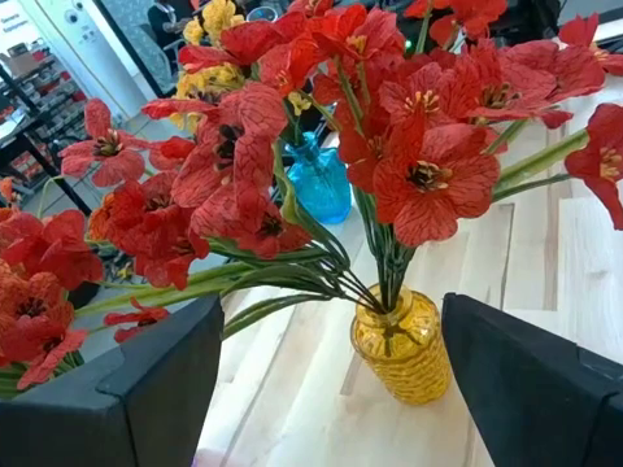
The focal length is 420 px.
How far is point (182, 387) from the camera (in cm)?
7.9
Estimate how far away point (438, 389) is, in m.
0.344
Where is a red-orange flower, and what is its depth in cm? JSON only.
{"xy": [108, 149], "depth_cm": 15.1}
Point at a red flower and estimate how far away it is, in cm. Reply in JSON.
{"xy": [619, 153], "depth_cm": 13.6}
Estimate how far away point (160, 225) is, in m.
0.150
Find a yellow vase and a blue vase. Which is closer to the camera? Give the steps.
Yellow vase: pixel (397, 337), depth ≈ 31.6 cm
Blue vase: pixel (316, 173), depth ≈ 56.2 cm
Depths: 31.6 < 56.2
Answer: yellow vase
